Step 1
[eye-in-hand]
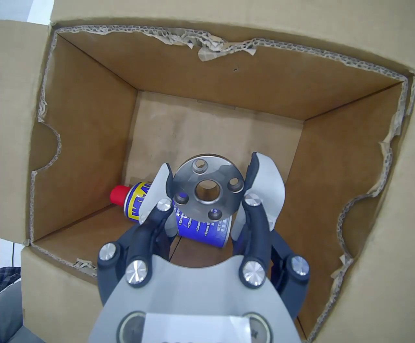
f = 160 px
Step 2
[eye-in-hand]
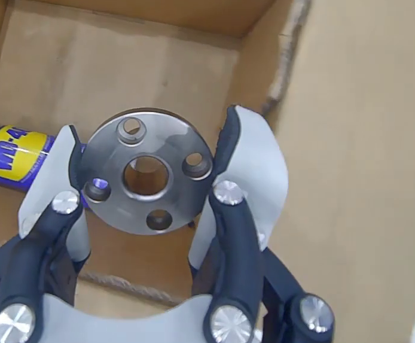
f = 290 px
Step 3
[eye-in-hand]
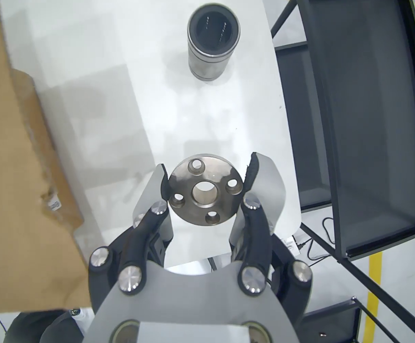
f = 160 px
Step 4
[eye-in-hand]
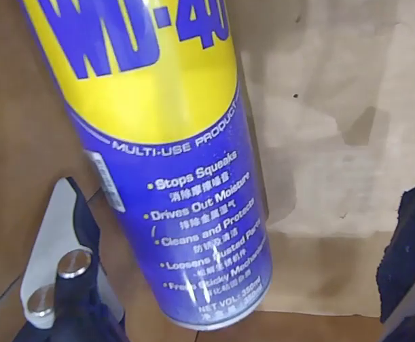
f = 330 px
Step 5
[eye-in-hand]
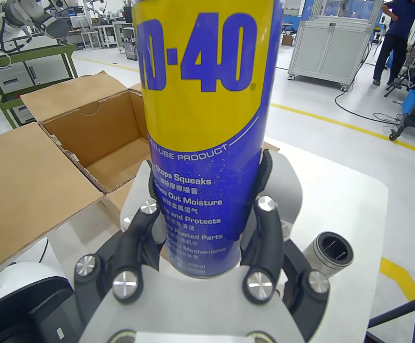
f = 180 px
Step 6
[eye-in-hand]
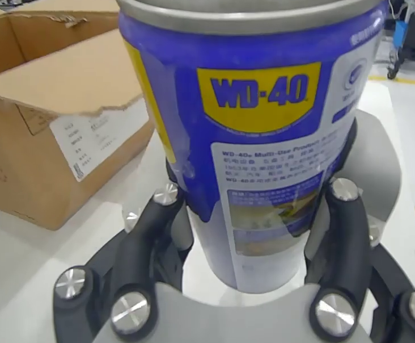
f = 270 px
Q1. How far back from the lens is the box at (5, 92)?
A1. About 19.0cm from the camera.

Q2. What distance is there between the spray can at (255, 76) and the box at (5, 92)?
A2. Best guess: 20.5cm.

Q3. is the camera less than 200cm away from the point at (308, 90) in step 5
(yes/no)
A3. No

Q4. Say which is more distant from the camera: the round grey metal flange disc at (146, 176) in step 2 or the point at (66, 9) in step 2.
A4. The farther one is the point at (66, 9) in step 2.

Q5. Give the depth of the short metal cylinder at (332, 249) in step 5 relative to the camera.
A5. 27.4cm or so.

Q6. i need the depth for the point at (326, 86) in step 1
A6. Close to 13.0cm.

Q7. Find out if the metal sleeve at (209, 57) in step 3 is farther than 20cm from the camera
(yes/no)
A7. No

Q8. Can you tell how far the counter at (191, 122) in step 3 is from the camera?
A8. The camera is 23.1cm from the counter at (191, 122) in step 3.

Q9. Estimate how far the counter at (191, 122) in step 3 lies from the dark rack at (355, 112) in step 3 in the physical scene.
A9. 48.5cm or so.

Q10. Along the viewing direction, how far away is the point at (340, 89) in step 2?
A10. I'd say 18.2cm.

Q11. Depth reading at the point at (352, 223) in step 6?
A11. 7.3cm.

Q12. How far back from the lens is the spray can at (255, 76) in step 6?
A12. 4.9cm from the camera.

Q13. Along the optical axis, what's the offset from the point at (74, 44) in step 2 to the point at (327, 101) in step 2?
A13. Roughly -11.2cm.

